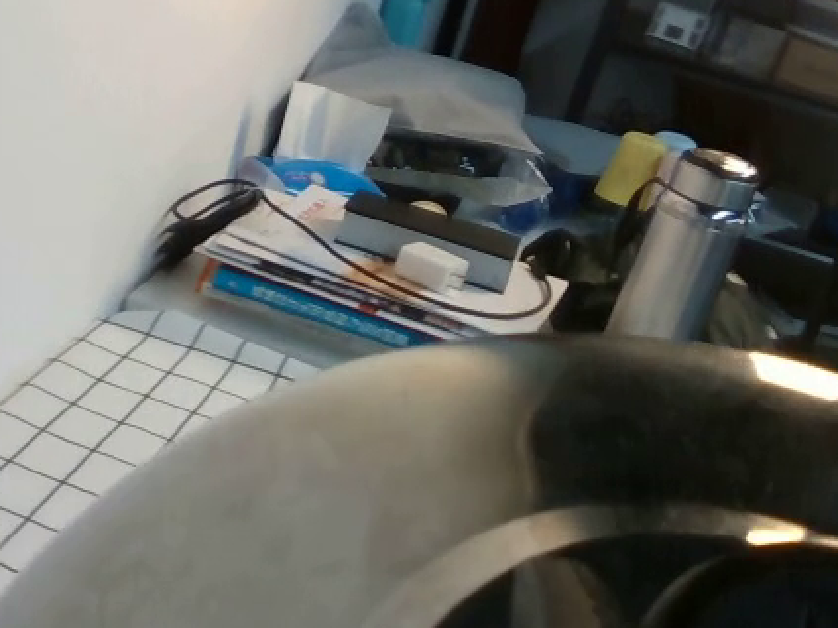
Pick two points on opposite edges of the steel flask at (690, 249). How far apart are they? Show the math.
Real span: about 10.9 cm
Endpoints: (643, 233), (728, 263)
Span in pixels = sqrt((728 - 643)^2 + (263 - 233)^2) = 90 px
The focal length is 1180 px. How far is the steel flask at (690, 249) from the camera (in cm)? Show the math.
Depth = focal length * real span / span in pixels = 1180 * 10.9 / 90 = 142.9 cm
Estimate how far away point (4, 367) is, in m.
0.971
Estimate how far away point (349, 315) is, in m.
1.295
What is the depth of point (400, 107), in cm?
202.1
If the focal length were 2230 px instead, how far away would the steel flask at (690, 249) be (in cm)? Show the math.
Depth = focal length * real span / span in pixels = 2230 * 10.9 / 90 = 270.1 cm
